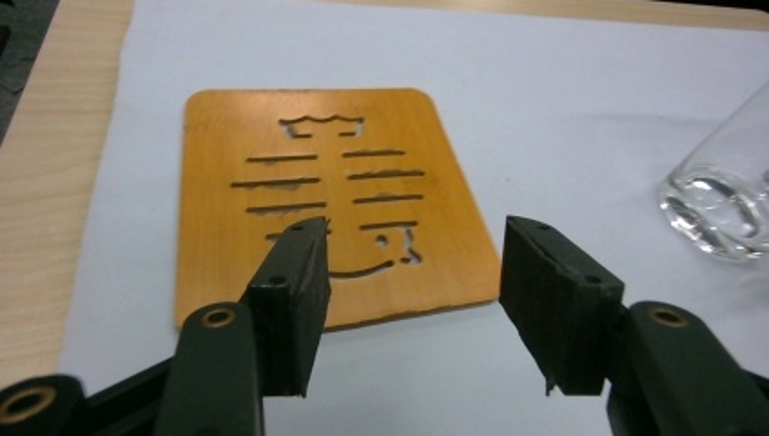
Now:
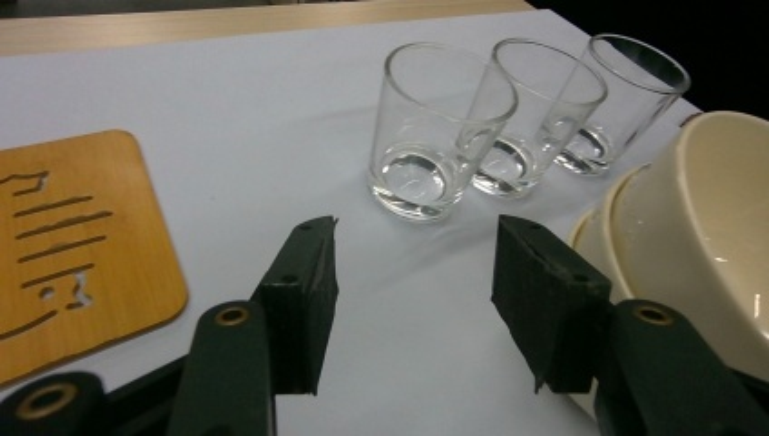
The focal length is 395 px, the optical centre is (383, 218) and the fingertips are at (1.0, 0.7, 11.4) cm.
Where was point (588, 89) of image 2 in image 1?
out of view
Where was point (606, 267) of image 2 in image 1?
out of view
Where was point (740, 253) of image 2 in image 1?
out of view
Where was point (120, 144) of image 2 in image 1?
[420, 104]
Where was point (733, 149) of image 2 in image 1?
out of view
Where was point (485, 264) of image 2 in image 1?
out of view
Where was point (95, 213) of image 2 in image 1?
[410, 170]
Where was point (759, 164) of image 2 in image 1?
out of view
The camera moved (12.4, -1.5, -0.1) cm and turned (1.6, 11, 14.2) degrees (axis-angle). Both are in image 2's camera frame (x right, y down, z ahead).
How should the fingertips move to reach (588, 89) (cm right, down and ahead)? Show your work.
Match in image 1: out of view, so can't triangulate
Depth by eye ≈ 25.3 cm
Right of the camera ≈ 13.3 cm
Down from the camera ≈ -8.3 cm
Offset = (right, down, depth) − fingertips = (13.3, -8.3, 25.3) − (1.0, 0.7, 11.4) = (12.3, -9.0, 13.9) cm
Is that point where the fingertips would close? no
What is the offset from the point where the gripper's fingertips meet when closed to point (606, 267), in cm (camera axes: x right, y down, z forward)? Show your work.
Match in image 1: out of view, so can't triangulate
Depth by eye ≈ 14.4 cm
Right of the camera = (x − centre x) × depth / focal length = (606 − 383) × 14.4 / 395 = 8.1 cm
Down from the camera = (y − centre y) × depth / focal length = (267 − 218) × 14.4 / 395 = 1.8 cm
Offset = (right, down, depth) − fingertips = (8.1, 1.8, 14.4) − (1.0, 0.7, 11.4) = (7.1, 1.1, 3.0) cm
Is that point where the fingertips would close? no
